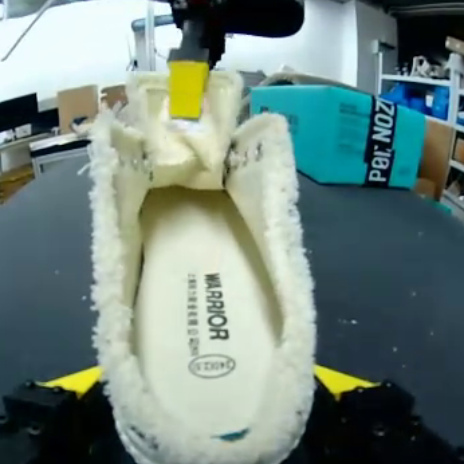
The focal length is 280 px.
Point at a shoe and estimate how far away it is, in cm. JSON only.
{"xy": [204, 339], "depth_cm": 10.5}
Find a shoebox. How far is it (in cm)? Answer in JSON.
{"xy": [353, 136], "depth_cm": 33.7}
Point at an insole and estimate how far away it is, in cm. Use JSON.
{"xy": [207, 313], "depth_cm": 11.9}
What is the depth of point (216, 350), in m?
0.101
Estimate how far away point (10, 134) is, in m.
2.219
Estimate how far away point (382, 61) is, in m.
2.475
